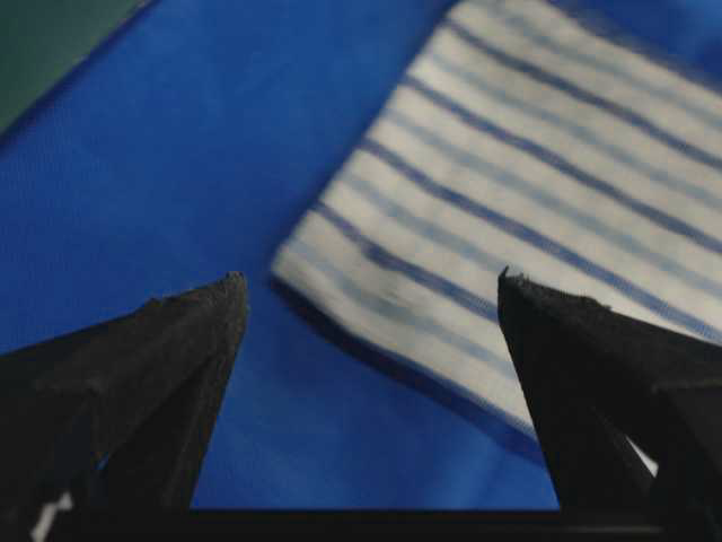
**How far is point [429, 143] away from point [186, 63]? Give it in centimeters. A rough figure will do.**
8 centimeters

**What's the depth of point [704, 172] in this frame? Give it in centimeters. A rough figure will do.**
22 centimeters

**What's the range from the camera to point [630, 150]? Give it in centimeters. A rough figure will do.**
23 centimeters

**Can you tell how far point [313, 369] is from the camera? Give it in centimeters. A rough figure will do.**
20 centimeters

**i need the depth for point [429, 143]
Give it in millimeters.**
228 millimeters

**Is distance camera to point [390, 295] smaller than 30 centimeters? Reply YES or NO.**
YES

